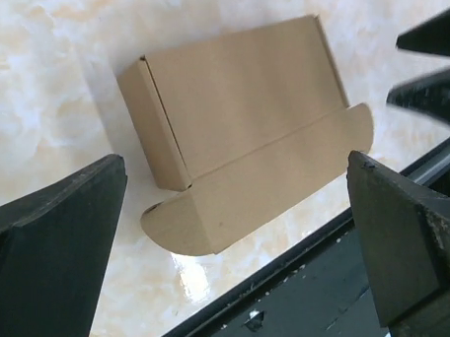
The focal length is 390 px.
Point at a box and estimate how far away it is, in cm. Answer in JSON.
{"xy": [243, 119], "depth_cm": 28.5}
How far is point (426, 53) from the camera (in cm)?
31.4
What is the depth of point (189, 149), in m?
0.259
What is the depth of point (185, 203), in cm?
25.3
